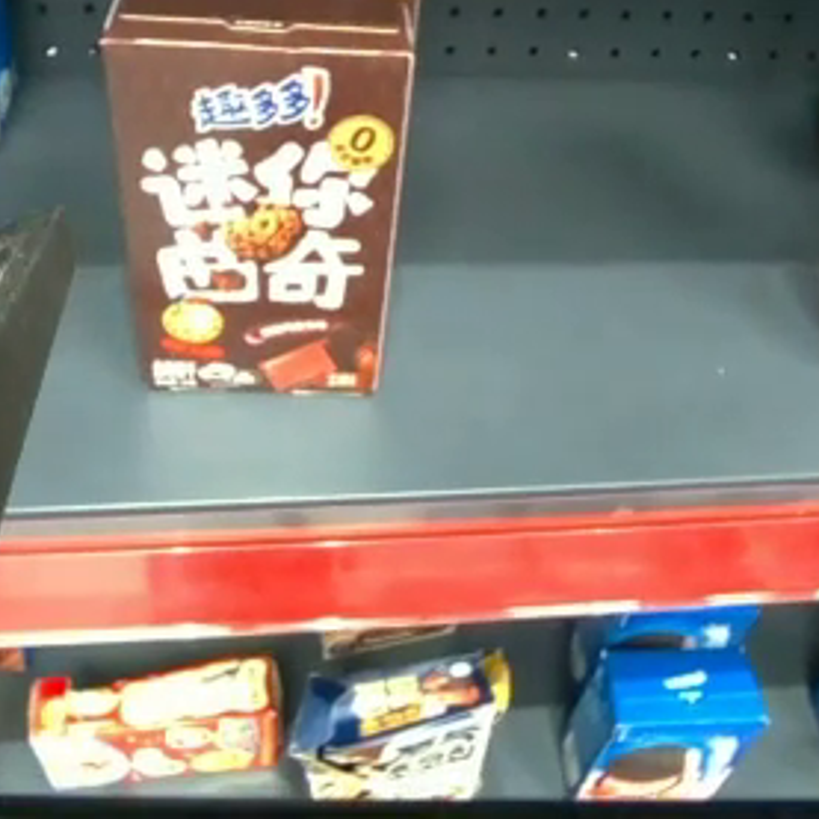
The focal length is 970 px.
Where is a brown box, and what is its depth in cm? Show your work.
Pixel: (258, 69)
Edge pixels: (120, 182), (398, 186)
Size in the image = √((398 − 120)² + (186 − 182)²) = 278 px
Actual size ≈ 8.8 cm
Distance from the camera = focal length × actual size ÷ size in the image = 970 × 8.8 ÷ 278 = 30.7 cm
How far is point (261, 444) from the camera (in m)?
0.359
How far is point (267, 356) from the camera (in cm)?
36.1
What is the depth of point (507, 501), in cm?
34.9
